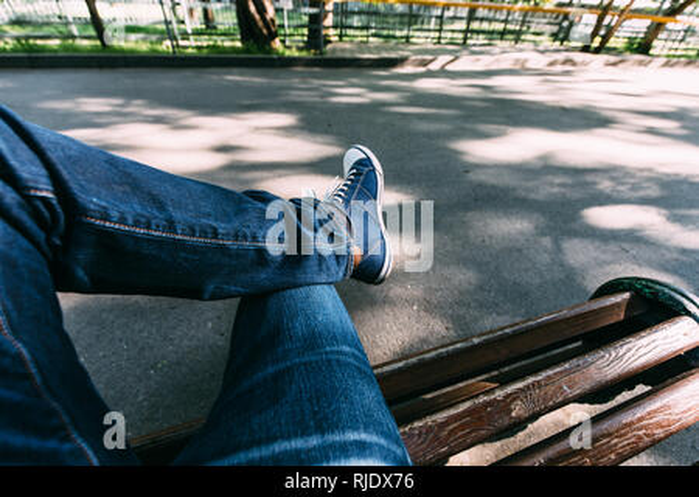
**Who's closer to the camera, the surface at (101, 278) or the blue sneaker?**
The surface at (101, 278).

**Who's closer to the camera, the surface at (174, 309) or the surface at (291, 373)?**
The surface at (291, 373).

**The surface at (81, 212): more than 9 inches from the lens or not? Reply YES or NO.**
YES.

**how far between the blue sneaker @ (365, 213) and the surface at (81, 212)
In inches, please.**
About 16.3 inches.

